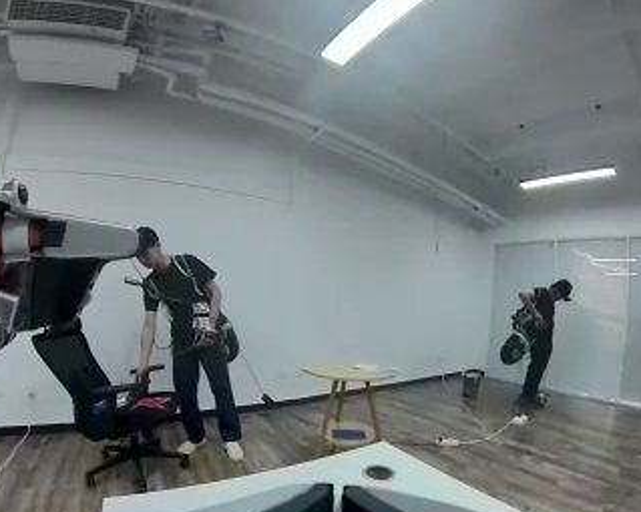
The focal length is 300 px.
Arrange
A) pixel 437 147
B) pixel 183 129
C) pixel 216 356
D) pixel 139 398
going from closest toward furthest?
pixel 139 398, pixel 216 356, pixel 183 129, pixel 437 147

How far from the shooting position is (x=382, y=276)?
347.4 centimetres

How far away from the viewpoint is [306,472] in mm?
434

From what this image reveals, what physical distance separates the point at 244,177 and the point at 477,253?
3.628 metres

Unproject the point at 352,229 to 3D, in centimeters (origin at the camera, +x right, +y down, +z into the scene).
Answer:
(34.0, -28.3, 332.2)

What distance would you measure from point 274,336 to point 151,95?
7.667 feet

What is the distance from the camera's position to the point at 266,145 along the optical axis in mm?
2921

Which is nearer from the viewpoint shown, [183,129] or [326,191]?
[183,129]

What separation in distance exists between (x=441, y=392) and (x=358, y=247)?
6.593 feet

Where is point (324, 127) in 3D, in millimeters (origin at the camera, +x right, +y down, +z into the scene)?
(26, -1097, 2648)

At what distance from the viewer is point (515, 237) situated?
4278 mm

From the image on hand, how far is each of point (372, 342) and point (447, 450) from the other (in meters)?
1.619

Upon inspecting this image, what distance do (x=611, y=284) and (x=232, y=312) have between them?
4.464 meters

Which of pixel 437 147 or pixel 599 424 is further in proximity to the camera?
pixel 437 147

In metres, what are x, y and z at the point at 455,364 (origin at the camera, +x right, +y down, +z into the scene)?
(1.997, 1.524, 4.034)

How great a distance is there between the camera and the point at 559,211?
12.345 ft

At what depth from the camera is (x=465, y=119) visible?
140.36 inches

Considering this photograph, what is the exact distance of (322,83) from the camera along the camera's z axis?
114.77 inches

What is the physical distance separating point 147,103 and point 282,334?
2.307 m

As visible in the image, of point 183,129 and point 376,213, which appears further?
point 376,213

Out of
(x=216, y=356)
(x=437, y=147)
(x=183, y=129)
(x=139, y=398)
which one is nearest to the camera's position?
(x=139, y=398)

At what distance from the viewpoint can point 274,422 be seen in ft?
7.407

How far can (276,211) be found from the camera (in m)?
2.887
